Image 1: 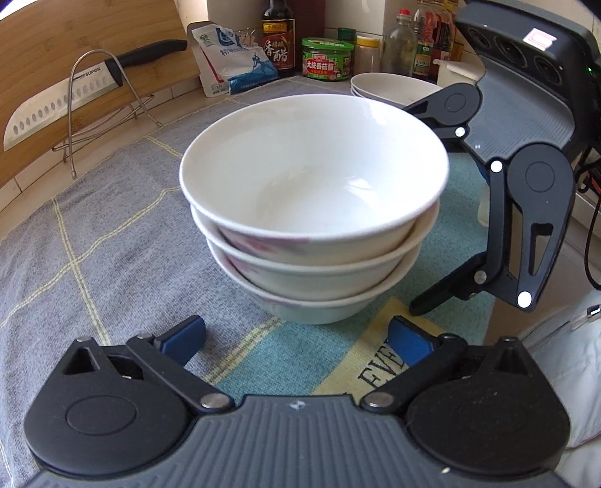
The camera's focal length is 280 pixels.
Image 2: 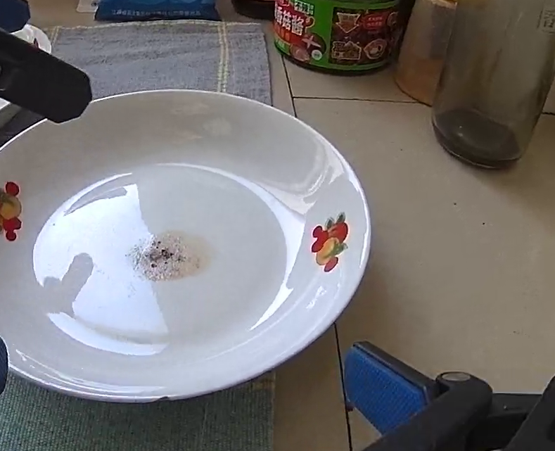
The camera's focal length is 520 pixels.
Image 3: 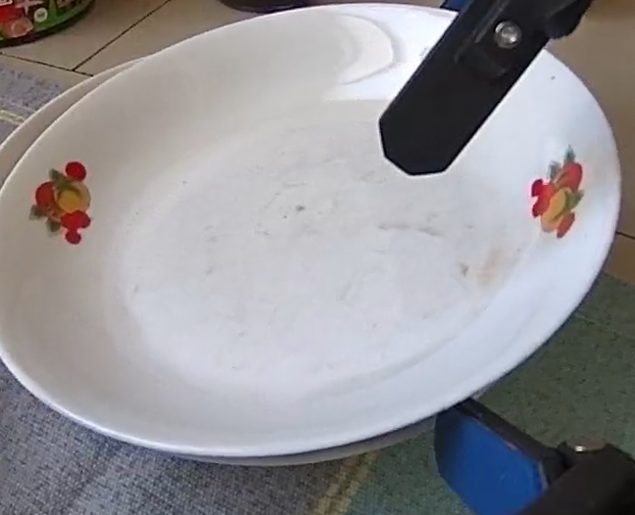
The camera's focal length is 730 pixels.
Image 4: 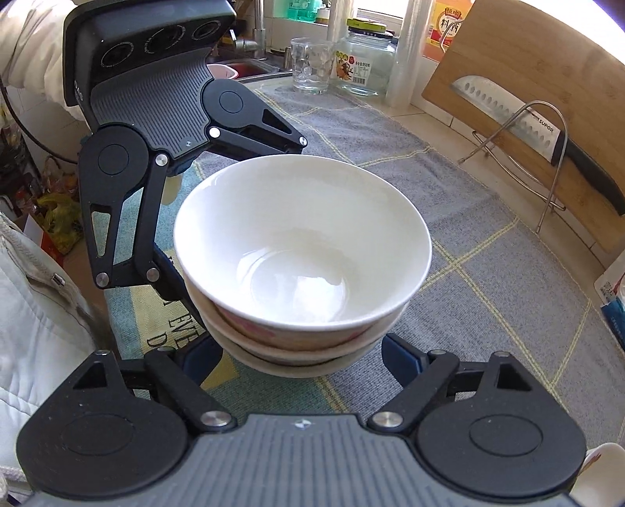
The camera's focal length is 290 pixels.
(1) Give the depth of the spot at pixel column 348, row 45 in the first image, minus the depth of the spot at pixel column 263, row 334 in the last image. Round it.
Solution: 35 cm.
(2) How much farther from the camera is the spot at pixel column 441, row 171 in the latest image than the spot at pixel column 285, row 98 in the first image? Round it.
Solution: 18 cm.
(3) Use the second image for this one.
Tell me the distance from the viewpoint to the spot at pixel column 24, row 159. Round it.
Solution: 24 cm.
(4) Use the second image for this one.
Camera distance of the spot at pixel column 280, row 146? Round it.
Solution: 26 cm.
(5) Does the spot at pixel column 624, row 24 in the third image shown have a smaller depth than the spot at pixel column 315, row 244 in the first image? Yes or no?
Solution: No.
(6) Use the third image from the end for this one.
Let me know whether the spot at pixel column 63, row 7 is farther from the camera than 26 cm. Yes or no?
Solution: Yes.
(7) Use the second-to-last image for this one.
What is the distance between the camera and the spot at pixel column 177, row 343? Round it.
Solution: 19 cm.
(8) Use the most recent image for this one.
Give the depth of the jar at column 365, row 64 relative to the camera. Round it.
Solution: 41 cm.
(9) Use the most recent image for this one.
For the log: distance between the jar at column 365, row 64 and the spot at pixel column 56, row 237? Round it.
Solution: 162 cm.
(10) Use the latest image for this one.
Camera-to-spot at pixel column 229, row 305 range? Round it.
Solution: 9 cm.
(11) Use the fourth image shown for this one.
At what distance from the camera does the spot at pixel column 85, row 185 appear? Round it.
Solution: 11 cm.
